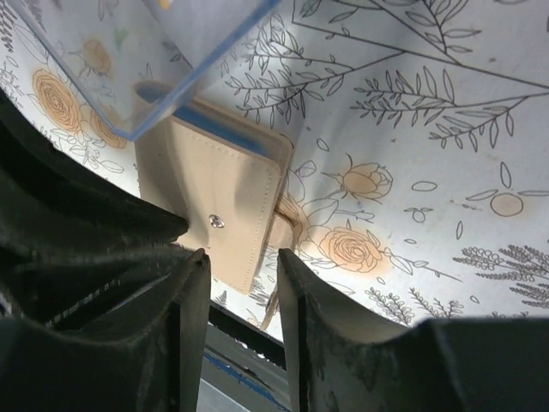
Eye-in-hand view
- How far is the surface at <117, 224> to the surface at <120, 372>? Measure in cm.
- Roughly 13.3 centimetres.
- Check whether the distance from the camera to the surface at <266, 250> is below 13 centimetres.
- No.
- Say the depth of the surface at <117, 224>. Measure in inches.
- Roughly 6.6 inches.
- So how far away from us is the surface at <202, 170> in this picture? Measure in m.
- Roughly 0.172 metres.
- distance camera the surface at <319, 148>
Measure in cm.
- Roughly 14.8 centimetres.
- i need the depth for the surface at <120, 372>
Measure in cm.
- Roughly 4.8 centimetres.
